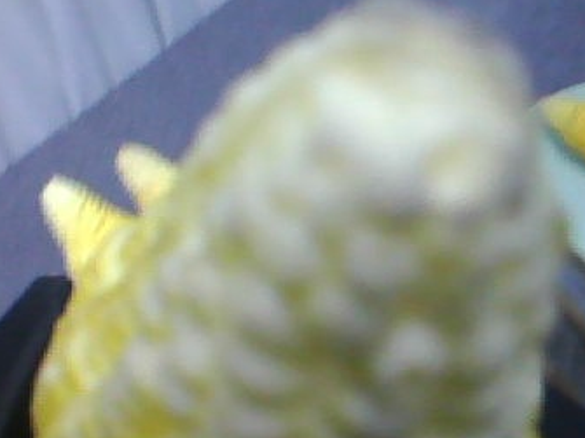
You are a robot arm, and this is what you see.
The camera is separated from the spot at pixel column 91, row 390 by 8.0 cm.
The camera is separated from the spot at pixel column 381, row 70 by 6.0 cm.
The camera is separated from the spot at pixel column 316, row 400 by 6.3 cm.
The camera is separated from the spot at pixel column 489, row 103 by 6.1 cm.
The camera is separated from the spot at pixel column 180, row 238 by 7.1 cm.
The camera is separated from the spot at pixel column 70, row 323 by 9.3 cm.
